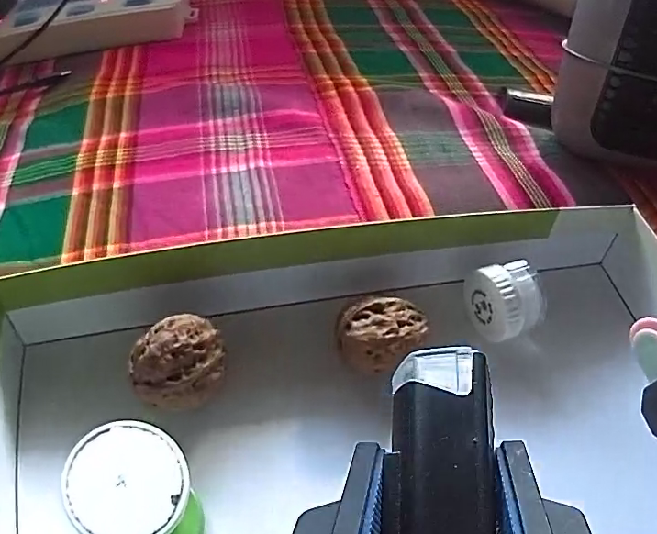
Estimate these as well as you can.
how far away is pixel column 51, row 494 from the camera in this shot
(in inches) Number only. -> 6
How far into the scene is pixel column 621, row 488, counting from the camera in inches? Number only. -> 6
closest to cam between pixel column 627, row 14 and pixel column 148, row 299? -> pixel column 148, row 299
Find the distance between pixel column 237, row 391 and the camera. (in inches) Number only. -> 7
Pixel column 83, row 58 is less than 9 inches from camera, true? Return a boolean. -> false
